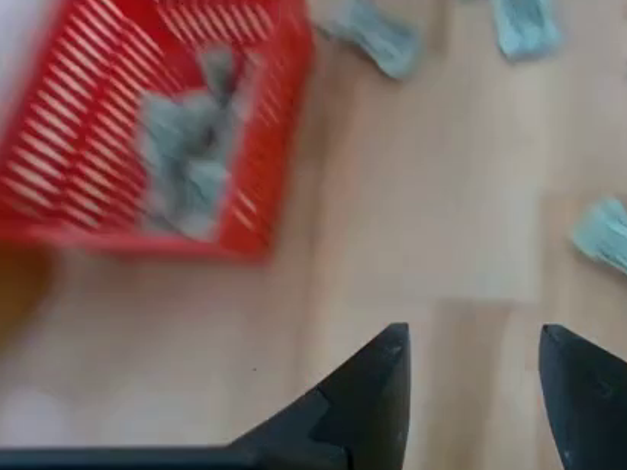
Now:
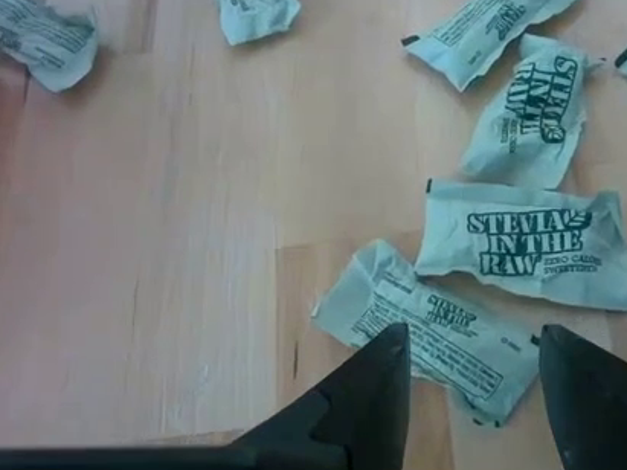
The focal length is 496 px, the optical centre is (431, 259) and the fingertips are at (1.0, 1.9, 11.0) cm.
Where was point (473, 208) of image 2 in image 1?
out of view
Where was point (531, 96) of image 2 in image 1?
out of view
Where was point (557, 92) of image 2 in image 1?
out of view
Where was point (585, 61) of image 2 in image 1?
out of view
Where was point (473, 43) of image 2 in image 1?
out of view
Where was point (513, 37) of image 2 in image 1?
out of view
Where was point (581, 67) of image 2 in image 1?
out of view
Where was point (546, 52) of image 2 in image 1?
out of view
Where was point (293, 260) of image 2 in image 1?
[550, 202]
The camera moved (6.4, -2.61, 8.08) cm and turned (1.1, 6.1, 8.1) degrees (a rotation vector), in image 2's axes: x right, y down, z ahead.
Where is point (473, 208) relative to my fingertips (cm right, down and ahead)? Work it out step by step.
In image 1: out of view, so can't triangulate
Depth by eye ~ 13.4 cm
Right of the camera = (x - centre x) * depth / focal length = (473 - 431) * 13.4 / 496 = 1.1 cm
Down from the camera = (y - centre y) * depth / focal length = (208 - 259) * 13.4 / 496 = -1.4 cm
Offset = (right, down, depth) - fingertips = (1.1, -1.4, 13.4) - (1.0, 1.9, 11.0) = (0.1, -3.3, 2.4) cm
Between the fingers? no
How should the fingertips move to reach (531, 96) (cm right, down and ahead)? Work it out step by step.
In image 1: out of view, so can't triangulate
Depth by eye ~ 14.2 cm
Right of the camera = (x - centre x) * depth / focal length = (531 - 431) * 14.2 / 496 = 2.9 cm
Down from the camera = (y - centre y) * depth / focal length = (96 - 259) * 14.2 / 496 = -4.7 cm
Offset = (right, down, depth) - fingertips = (2.9, -4.7, 14.2) - (1.0, 1.9, 11.0) = (1.9, -6.6, 3.2) cm
Between the fingers? no
